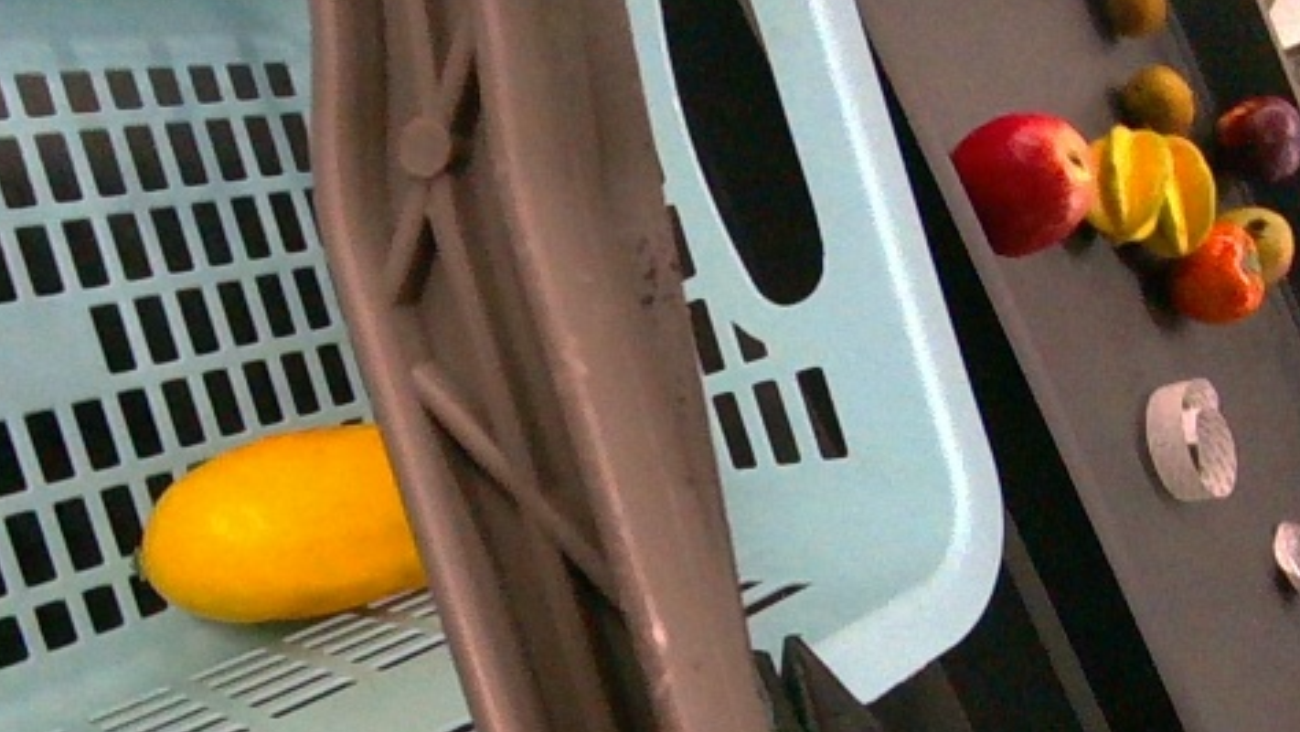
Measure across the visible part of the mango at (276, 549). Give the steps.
Actual size ≈ 5.1 cm
Opposite edges: (246, 445), (298, 621)
Size in the image = √((298 − 246)² + (621 − 445)²) = 184 px
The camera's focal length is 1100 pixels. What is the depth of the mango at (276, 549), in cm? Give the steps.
Depth = focal length × actual size ÷ size in the image = 1100 × 5.1 ÷ 184 = 30.5 cm
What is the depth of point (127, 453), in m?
0.329
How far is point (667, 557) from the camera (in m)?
0.066
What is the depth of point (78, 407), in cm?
32.7
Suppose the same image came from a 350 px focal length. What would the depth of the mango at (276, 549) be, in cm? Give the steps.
Depth = focal length × actual size ÷ size in the image = 350 × 5.1 ÷ 184 = 9.7 cm
